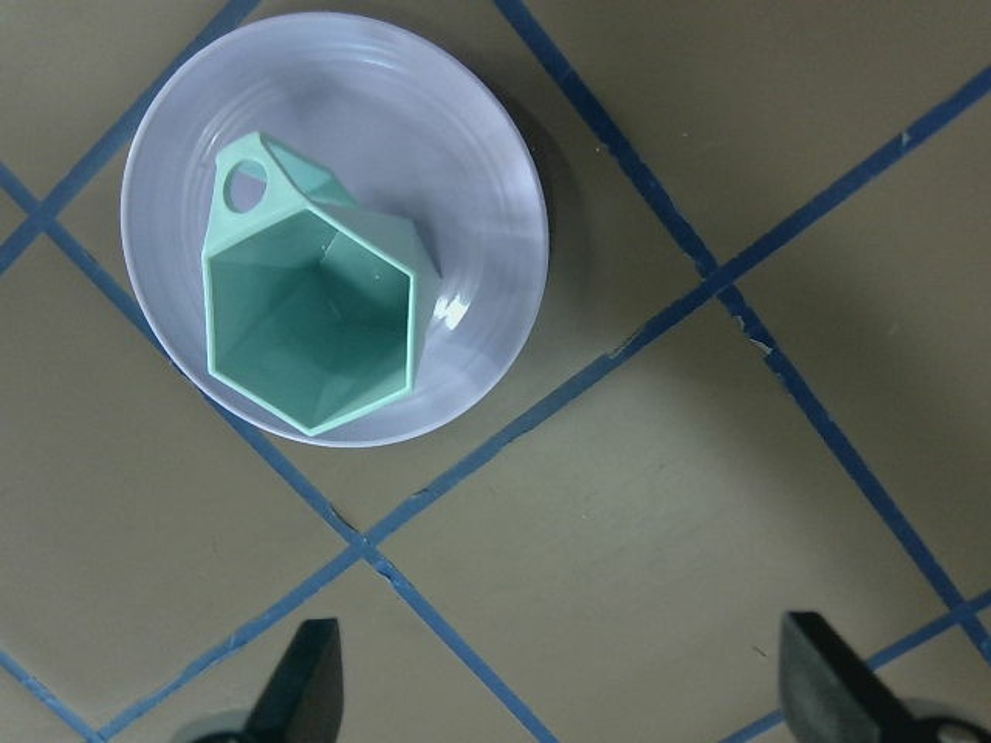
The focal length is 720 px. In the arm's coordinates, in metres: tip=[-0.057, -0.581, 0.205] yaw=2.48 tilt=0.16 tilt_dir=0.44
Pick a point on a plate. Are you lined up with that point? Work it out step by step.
Plate: at (377, 104)
Spot straight below the gripper: (557, 376)
Gap right in the image ≈ -0.082 m
Gap up in the image ≈ 0.134 m
Image right, in the arm's axes = (cos(yaw), sin(yaw)) = (cos(2.48), sin(2.48)) = (-0.789, 0.614)
Image up, in the arm's axes = (-sin(yaw), cos(yaw)) = (-0.614, -0.789)
Move = gap right · image right + gap up · image up = -0.082 · (-0.789, 0.614) + 0.134 · (-0.614, -0.789) = (-0.018, -0.156) m
New position = tip + move = (-0.057, -0.581) + (-0.018, -0.156) = (-0.075, -0.737) m
Length of the move = √((-0.018)² + (-0.156)²) = 0.157 m
Lined up (within 0.02 m)? 0.157 ≥ 0.02, so no
